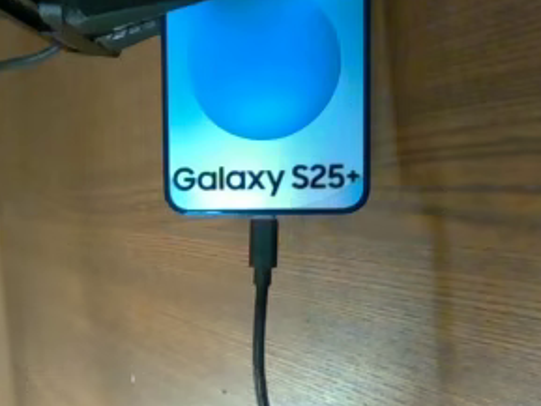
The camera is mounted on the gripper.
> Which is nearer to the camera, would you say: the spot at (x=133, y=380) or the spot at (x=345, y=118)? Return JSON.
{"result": "spot at (x=345, y=118)"}
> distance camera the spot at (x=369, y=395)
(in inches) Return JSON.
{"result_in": 10.0}
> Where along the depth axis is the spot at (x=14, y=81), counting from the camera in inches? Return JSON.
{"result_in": 27.0}
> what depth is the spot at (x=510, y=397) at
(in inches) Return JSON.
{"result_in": 8.0}
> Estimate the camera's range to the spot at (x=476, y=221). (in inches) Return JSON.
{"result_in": 8.2}
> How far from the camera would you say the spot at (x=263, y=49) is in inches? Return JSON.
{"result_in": 8.9}
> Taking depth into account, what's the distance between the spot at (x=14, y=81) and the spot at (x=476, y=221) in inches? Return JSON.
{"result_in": 24.5}
